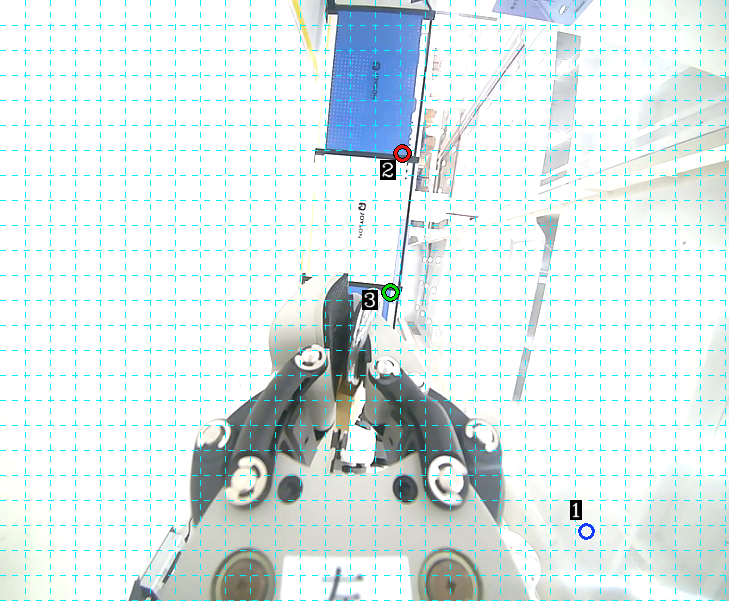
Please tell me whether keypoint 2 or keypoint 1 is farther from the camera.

keypoint 1

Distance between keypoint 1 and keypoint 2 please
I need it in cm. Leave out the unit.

739

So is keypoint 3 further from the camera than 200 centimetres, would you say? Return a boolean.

True

